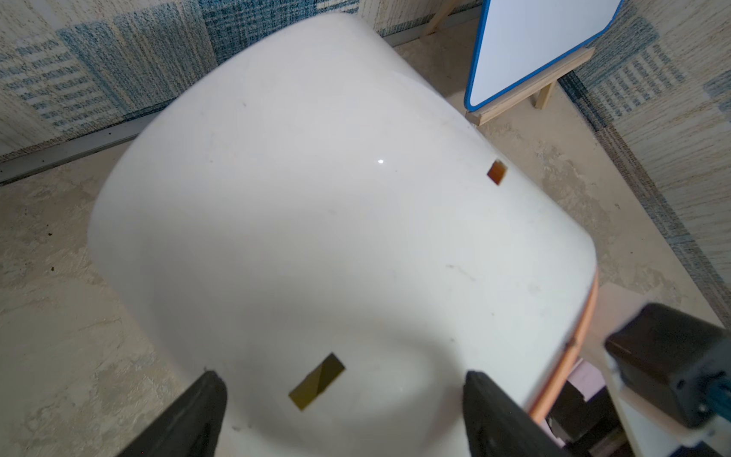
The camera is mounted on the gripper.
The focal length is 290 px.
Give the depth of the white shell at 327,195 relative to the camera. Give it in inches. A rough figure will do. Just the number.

4

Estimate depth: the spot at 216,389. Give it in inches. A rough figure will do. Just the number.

3

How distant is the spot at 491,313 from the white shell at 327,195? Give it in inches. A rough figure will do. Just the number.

3

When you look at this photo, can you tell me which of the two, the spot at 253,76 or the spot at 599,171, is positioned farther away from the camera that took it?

spot at 599,171

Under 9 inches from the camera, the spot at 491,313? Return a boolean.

true

